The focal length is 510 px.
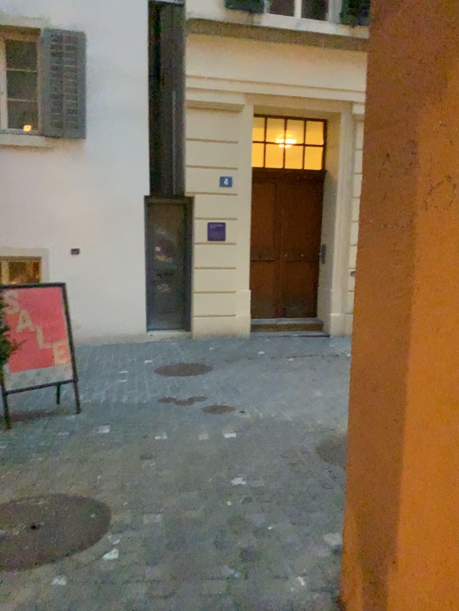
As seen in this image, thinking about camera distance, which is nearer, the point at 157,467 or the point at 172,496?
the point at 172,496

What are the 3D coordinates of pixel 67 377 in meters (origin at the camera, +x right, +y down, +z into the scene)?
(-1.42, 0.69, 4.44)

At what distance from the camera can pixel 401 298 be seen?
137 centimetres

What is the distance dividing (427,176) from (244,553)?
177cm

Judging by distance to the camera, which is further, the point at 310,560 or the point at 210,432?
the point at 210,432

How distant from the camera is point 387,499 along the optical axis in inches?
57.3

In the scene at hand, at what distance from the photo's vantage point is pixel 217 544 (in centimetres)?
229

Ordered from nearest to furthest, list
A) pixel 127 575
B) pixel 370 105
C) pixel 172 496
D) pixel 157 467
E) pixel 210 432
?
pixel 370 105
pixel 127 575
pixel 172 496
pixel 157 467
pixel 210 432

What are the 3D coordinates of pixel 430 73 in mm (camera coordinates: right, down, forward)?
(488, -544, 1225)

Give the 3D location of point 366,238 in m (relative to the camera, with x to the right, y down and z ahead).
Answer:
(0.44, -0.19, 1.63)

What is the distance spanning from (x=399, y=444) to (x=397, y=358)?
9.0 inches

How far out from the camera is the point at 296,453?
3.34m

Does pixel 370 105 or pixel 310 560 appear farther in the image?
pixel 310 560

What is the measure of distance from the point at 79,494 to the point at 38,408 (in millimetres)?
1796

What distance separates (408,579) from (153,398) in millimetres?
3579

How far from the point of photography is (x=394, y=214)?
1438 mm

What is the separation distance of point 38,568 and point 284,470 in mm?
1499

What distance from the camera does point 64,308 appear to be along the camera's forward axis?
14.9ft

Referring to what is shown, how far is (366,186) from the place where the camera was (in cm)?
162

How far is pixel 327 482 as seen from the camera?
2932 millimetres

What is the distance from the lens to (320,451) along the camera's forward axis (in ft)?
11.1

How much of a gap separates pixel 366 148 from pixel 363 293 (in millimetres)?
466

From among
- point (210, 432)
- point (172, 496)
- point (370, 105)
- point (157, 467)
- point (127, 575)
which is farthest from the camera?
point (210, 432)
